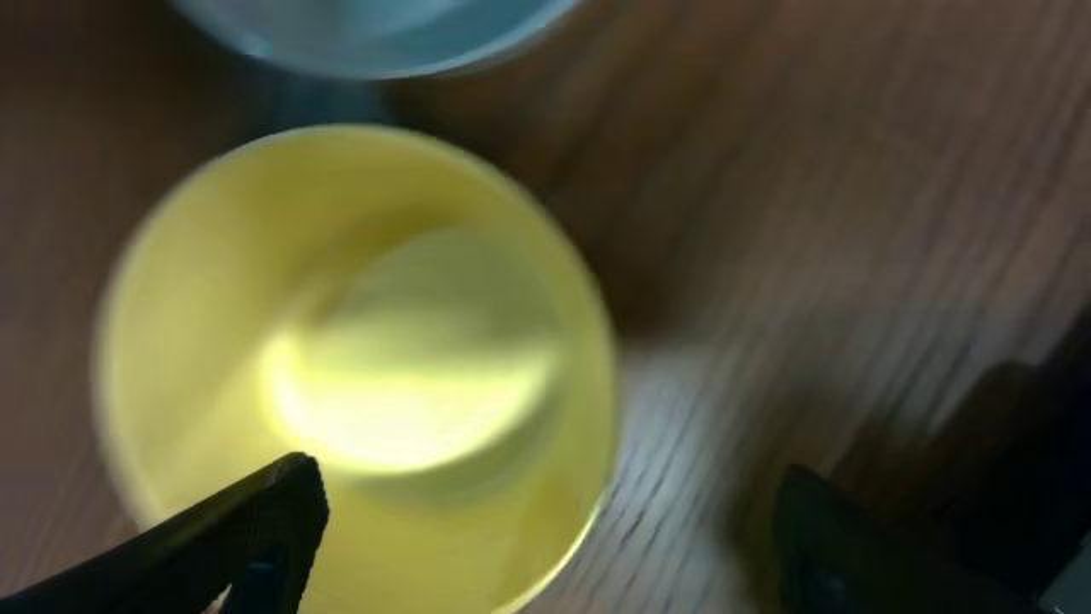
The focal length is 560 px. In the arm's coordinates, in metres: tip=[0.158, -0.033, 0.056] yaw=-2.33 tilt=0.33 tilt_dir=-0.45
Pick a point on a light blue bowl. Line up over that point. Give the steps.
Light blue bowl: pixel (346, 40)
Spot straight below the gripper: (564, 402)
Offset right in the picture ≈ -0.064 m
Offset up in the picture ≈ 0.102 m
Picture right, in the arm's axes = (cos(yaw), sin(yaw)) = (cos(-2.33), sin(-2.33)) = (-0.688, -0.725)
Picture up, in the arm's axes = (-sin(yaw), cos(yaw)) = (0.725, -0.688)
Move = offset right × picture right + offset up × picture up = -0.064 × (-0.688, -0.725) + 0.102 × (0.725, -0.688) = (0.118, -0.024) m
Target = tip + move = (0.158, -0.033) + (0.118, -0.024) = (0.276, -0.057) m
Length of the move = √(0.118² + (-0.024)²) = 0.120 m
Already lined up (within 0.02 m)? 0.120 ≥ 0.02, so no
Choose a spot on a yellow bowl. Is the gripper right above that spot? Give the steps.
Yellow bowl: pixel (452, 536)
Spot straight below the gripper: (564, 402)
Offset right in the picture ≈ -0.031 m
Offset up in the picture ≈ -0.039 m
Picture right, in the arm's axes = (cos(yaw), sin(yaw)) = (cos(-2.33), sin(-2.33)) = (-0.688, -0.725)
Picture up, in the arm's axes = (-sin(yaw), cos(yaw)) = (0.725, -0.688)
Move = offset right × picture right + offset up × picture up = -0.031 × (-0.688, -0.725) + (-0.039) × (0.725, -0.688) = (-0.007, 0.049) m
Target = tip + move = (0.158, -0.033) + (-0.007, 0.049) = (0.151, 0.016) m
Length of the move = √((-0.007)² + 0.049²) = 0.049 m
Lined up (within 0.02 m)? 0.049 ≥ 0.02, so no
